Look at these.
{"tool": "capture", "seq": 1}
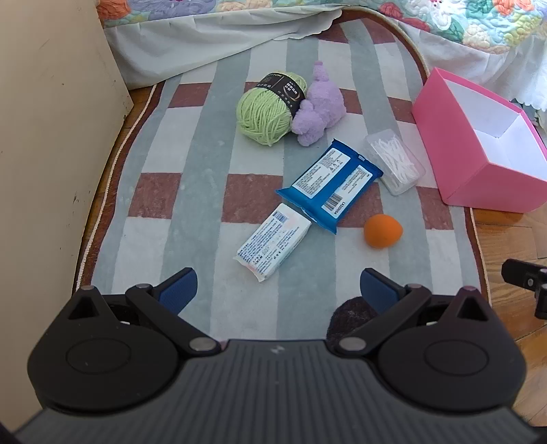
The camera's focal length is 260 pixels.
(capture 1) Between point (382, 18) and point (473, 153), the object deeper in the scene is point (382, 18).
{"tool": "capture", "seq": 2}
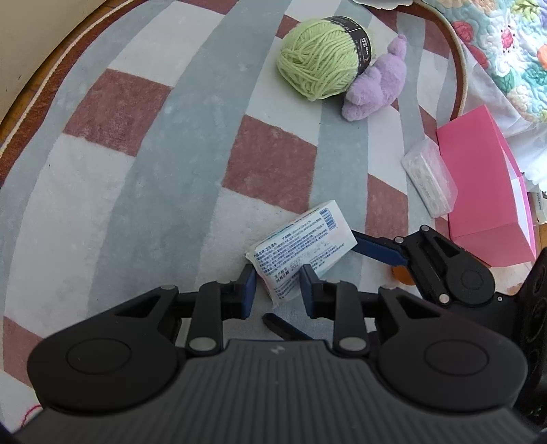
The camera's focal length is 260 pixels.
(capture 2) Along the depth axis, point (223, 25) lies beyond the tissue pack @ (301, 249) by 6 cm.
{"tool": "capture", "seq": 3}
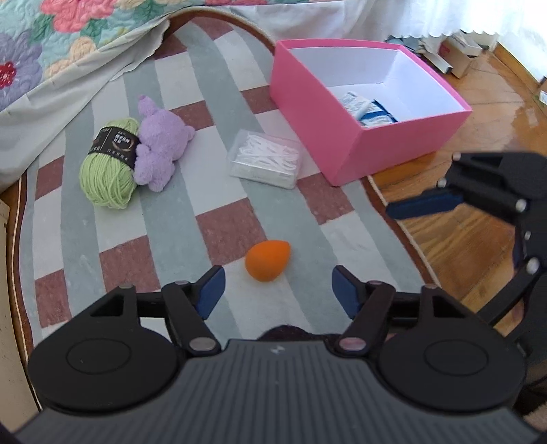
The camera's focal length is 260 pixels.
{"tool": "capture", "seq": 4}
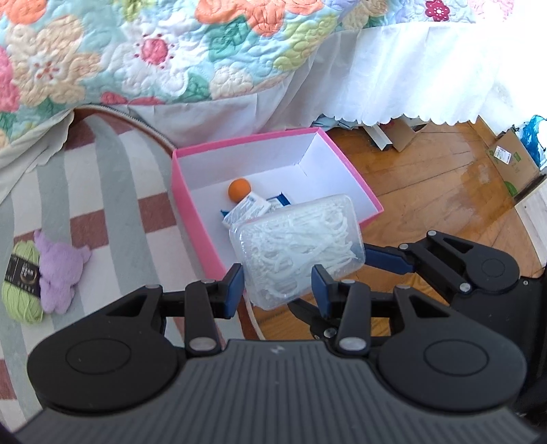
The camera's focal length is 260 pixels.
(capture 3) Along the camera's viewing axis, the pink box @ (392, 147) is 30 cm out.
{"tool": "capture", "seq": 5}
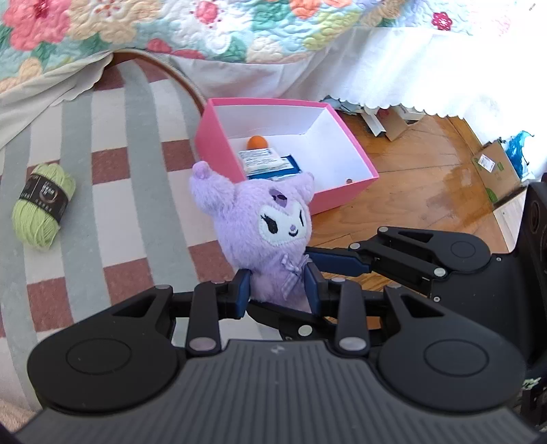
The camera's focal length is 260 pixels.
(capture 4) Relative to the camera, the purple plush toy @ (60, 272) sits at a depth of 24 cm.
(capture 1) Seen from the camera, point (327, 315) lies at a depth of 25 cm.
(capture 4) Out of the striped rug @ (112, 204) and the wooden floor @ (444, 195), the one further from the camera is the wooden floor.
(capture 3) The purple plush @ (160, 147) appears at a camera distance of 28 cm.
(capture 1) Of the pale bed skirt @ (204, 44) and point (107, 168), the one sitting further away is the pale bed skirt @ (204, 44).
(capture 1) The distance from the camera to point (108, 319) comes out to 6 cm.
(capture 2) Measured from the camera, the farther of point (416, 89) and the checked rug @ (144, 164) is point (416, 89).
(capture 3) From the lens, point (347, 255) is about 29 cm away.
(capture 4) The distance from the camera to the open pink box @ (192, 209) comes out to 30 cm.
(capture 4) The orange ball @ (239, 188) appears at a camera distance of 43 cm.
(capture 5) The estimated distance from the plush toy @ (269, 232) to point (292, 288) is 4 cm.
